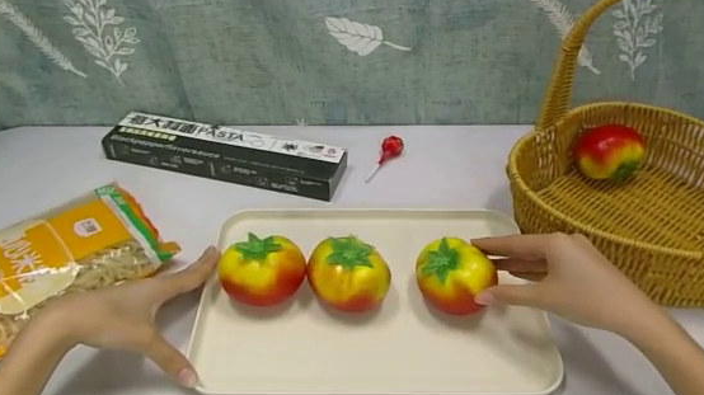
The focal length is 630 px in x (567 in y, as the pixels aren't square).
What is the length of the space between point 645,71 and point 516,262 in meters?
0.362

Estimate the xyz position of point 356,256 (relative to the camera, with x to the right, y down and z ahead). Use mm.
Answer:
(4, 55, 558)

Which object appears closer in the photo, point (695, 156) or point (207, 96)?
point (695, 156)

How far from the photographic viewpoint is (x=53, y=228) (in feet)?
2.046

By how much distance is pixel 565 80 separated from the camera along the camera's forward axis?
0.633m

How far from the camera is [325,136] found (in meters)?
0.761

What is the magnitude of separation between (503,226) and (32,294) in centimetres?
44.8

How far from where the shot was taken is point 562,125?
0.681m

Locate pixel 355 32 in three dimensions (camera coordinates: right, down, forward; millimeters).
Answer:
(3, -205, 686)

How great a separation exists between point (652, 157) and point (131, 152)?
0.598 m

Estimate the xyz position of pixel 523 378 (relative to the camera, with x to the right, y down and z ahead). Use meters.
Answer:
(0.136, 0.157, 0.538)

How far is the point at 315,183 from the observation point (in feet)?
2.255

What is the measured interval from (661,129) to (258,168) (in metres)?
0.452

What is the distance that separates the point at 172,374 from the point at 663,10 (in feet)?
2.165

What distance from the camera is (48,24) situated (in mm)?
689

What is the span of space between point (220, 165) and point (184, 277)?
7.51 inches

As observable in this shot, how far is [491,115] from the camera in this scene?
2.652 ft

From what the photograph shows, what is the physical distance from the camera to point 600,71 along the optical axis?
0.736 m

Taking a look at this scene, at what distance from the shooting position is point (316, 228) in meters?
0.648
